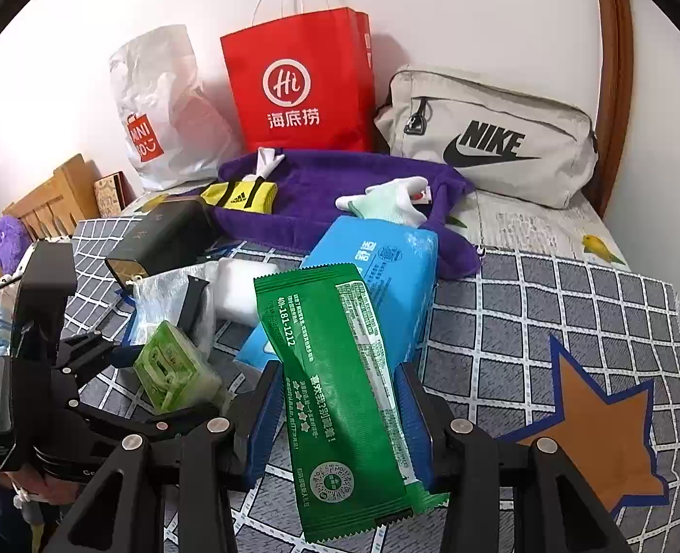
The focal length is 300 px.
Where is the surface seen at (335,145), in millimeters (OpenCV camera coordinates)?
(-7, -217, 457)

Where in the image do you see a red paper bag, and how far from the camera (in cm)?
(301, 86), 39.9 cm

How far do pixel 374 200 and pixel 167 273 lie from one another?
221 mm

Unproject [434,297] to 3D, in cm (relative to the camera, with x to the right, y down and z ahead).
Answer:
(8.0, 1.7, 24.4)

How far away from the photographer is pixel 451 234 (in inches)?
10.31

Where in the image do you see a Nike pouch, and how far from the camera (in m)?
(487,139), 0.344 m

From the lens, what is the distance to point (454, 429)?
0.070m

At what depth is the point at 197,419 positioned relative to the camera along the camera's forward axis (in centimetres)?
15.9

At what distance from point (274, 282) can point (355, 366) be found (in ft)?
0.189

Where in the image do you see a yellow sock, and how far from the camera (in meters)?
(239,197), 0.381 meters

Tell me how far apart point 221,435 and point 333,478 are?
0.157 feet

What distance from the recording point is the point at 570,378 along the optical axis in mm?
171

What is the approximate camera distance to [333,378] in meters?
0.115

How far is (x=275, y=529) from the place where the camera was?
12.2 centimetres

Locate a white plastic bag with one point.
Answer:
(161,110)

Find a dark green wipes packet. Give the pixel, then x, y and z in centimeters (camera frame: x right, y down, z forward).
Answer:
(342, 398), at (0.1, 4.8, 10.9)

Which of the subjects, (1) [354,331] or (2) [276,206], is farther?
(2) [276,206]

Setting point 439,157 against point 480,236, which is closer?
point 480,236

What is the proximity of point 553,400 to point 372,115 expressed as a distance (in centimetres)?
48.6

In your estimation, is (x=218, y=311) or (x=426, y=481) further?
(x=218, y=311)

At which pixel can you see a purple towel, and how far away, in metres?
(333,182), 0.424 metres

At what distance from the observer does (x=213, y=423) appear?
0.235 feet

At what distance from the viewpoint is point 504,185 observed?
0.366 m
